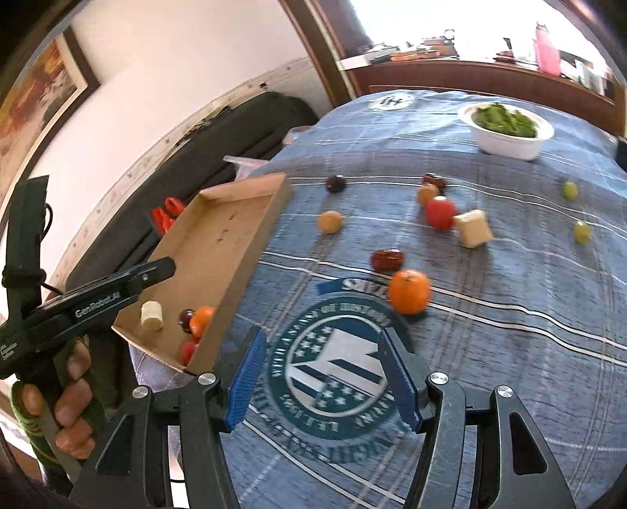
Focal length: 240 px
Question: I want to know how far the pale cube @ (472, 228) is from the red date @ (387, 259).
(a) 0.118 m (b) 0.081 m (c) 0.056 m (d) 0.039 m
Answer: (b)

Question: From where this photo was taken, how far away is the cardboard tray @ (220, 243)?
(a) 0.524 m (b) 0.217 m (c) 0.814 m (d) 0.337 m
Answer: (d)

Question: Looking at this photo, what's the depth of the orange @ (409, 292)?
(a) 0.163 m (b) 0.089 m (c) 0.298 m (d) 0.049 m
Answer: (a)

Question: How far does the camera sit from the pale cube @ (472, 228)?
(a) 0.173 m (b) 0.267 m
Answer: (a)

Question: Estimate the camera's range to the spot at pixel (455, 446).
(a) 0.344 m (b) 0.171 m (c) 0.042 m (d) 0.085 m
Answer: (c)

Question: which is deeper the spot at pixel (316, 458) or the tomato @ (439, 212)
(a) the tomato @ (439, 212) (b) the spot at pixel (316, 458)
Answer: (a)

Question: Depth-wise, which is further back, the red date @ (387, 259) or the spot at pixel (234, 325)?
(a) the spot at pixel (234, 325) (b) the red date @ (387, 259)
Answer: (a)

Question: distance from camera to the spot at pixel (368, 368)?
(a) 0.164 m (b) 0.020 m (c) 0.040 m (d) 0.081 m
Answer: (a)

